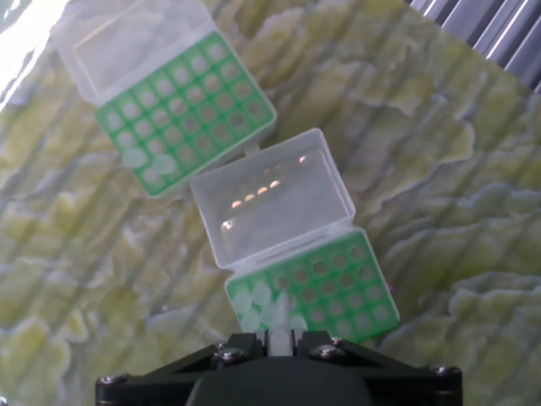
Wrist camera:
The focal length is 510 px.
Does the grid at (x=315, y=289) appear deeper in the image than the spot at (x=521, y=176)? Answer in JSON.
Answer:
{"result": false}
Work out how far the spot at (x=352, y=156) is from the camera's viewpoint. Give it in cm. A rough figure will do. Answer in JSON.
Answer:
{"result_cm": 54}
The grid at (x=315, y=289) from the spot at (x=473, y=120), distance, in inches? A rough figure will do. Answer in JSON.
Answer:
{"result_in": 10}
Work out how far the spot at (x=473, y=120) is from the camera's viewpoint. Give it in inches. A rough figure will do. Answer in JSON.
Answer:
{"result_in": 21}
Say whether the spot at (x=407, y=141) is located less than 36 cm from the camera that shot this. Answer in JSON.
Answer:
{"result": false}
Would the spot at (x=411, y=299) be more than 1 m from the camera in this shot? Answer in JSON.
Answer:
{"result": false}
